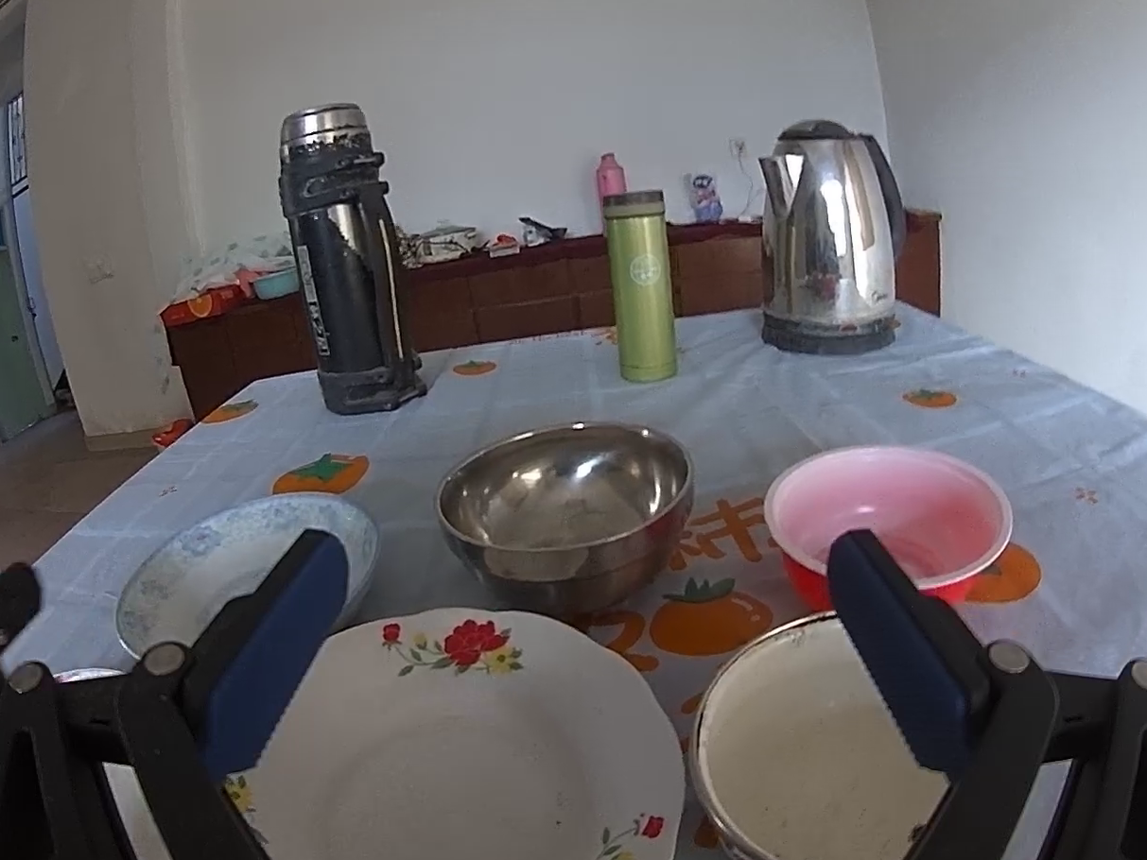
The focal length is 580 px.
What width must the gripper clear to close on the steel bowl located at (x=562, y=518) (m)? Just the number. 0.109
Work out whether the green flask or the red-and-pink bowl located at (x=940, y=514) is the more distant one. green flask
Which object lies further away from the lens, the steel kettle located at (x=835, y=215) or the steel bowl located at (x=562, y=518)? steel kettle
